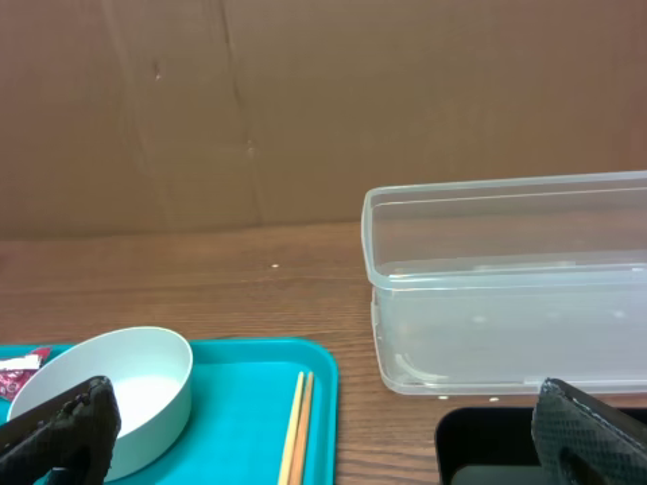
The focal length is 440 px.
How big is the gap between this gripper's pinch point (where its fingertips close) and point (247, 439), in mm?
247

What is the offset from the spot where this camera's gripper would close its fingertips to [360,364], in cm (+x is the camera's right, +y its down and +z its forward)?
(3.2, 6.9, 27.6)

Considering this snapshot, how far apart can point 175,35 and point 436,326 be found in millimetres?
468

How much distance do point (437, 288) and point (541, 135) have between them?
0.384 m

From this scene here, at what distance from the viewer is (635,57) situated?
1.679 ft

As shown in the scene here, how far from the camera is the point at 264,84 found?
1.834 feet

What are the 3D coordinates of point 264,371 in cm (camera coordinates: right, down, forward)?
(-5.0, 10.9, 37.2)

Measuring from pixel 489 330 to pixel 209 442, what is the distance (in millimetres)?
221

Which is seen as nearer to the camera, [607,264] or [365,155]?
[607,264]

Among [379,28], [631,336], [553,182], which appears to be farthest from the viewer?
[379,28]

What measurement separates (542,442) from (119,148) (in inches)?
25.45

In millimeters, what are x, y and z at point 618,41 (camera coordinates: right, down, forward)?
(344, -236, 505)

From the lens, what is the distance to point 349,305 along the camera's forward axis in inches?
17.77

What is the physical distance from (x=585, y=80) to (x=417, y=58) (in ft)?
0.680

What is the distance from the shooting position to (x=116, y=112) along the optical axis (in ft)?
1.940

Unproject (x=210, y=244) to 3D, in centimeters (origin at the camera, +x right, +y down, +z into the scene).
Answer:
(-15.9, 0.3, 61.8)

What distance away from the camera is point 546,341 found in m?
0.342

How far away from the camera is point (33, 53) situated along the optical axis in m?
0.562

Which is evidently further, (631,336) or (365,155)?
(365,155)

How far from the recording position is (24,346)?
0.403 m

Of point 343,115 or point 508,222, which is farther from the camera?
point 343,115

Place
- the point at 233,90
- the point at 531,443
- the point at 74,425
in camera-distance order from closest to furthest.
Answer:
the point at 74,425
the point at 531,443
the point at 233,90

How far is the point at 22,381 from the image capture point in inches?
14.26

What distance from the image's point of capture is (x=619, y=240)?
1.500ft

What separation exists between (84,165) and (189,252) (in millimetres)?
209

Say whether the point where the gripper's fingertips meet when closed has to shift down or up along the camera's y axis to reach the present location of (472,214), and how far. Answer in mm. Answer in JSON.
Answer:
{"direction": "up", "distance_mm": 62}

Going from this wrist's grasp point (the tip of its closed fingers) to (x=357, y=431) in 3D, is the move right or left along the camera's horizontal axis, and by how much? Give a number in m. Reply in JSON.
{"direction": "right", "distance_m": 0.025}
